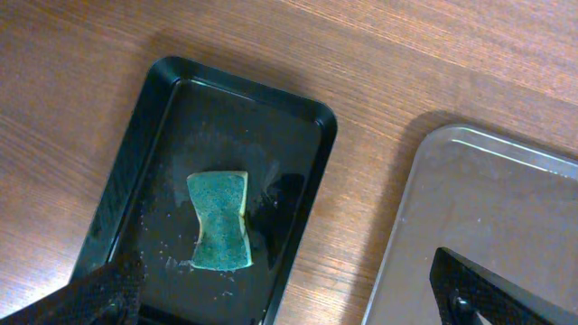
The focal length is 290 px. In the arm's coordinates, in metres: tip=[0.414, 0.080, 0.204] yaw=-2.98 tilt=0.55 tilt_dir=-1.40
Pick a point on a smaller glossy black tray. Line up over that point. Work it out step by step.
Smaller glossy black tray: at (215, 122)
Going straight down, the gripper lands at: (288, 214)
Gap right in the image ≈ -0.079 m
Gap up in the image ≈ 0.097 m
Image right, in the arm's axes = (cos(yaw), sin(yaw)) = (cos(-2.98), sin(-2.98)) = (-0.987, -0.161)
Image up, in the arm's axes = (-sin(yaw), cos(yaw)) = (0.161, -0.987)
Move = gap right · image right + gap up · image up = -0.079 · (-0.987, -0.161) + 0.097 · (0.161, -0.987) = (0.094, -0.083) m
Goal = tip + move = (0.414, 0.080) + (0.094, -0.083) = (0.508, -0.003) m
Distance to move = √(0.094² + (-0.083)²) = 0.125 m
Lined up to begin with (within 0.02 m)? 0.125 ≥ 0.02, so no
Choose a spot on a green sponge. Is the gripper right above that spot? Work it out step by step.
Green sponge: at (218, 188)
Going straight down, the gripper lands at: (288, 214)
Gap right in the image ≈ -0.067 m
Gap up in the image ≈ 0.026 m
Image right, in the arm's axes = (cos(yaw), sin(yaw)) = (cos(-2.98), sin(-2.98)) = (-0.987, -0.161)
Image up, in the arm's axes = (-sin(yaw), cos(yaw)) = (0.161, -0.987)
Move = gap right · image right + gap up · image up = -0.067 · (-0.987, -0.161) + 0.026 · (0.161, -0.987) = (0.070, -0.015) m
Goal = tip + move = (0.414, 0.080) + (0.070, -0.015) = (0.484, 0.065) m
Distance to move = √(0.070² + (-0.015)²) = 0.072 m
Lined up (within 0.02 m)? 0.072 ≥ 0.02, so no
